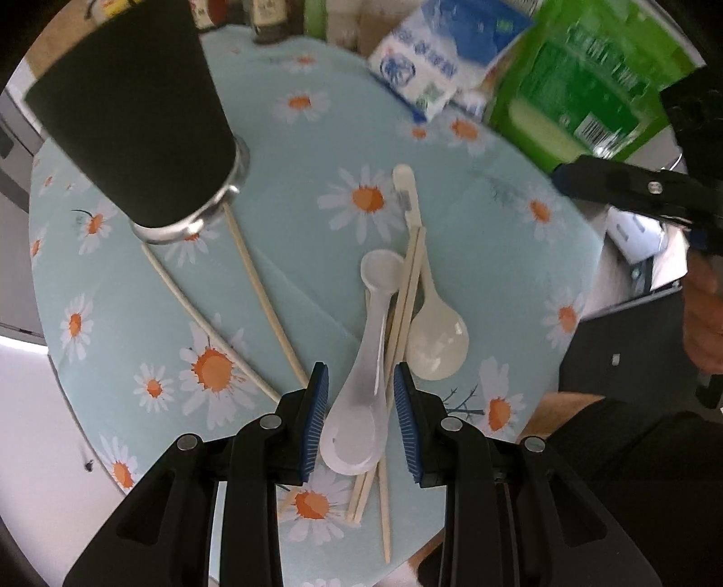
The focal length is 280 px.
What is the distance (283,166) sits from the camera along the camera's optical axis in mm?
193

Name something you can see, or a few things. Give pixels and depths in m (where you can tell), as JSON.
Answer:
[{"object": "black utensil holder", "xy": [131, 122]}, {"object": "green package", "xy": [583, 86]}, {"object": "daisy-print table", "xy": [289, 149], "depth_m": 0.197}, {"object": "white spoon", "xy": [407, 194], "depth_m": 0.195}, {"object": "blue-white bag", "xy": [434, 59]}]

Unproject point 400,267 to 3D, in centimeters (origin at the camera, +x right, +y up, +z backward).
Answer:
(2.4, 2.2, -17.7)

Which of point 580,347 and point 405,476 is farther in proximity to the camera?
point 580,347

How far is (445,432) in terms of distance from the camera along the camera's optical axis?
0.239 ft

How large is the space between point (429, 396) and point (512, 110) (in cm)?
28.0

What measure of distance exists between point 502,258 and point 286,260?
0.510 feet

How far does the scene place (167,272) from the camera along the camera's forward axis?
166 mm

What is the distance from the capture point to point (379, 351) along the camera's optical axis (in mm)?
157

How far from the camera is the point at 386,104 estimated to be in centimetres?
22.0

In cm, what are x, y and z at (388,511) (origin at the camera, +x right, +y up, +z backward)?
(1.7, -13.5, -14.2)

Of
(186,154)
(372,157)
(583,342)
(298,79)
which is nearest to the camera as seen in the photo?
(186,154)

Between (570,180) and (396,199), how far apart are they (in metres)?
0.12

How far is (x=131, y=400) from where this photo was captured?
0.14 metres

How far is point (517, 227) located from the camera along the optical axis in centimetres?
19.9

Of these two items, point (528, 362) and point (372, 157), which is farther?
point (372, 157)

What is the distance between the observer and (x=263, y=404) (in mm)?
153

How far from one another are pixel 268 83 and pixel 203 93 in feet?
0.52
